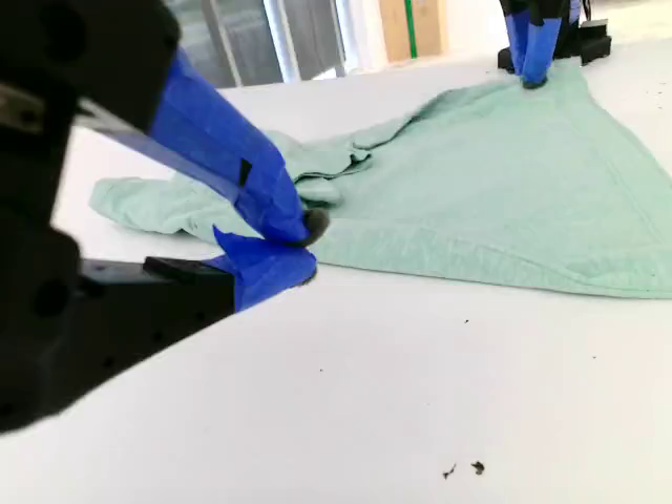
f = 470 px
Tell me how far into the scene pixel 644,293 sits, measured from the camera.
Answer:
220 mm.
At what distance from the camera does pixel 594,281 appear?
Answer:
233 mm.
camera to pixel 604,273 distance pls
Answer:
237 mm.
What is the distance between pixel 594,281 and pixel 644,293, measured point to point?
Answer:
21 mm.
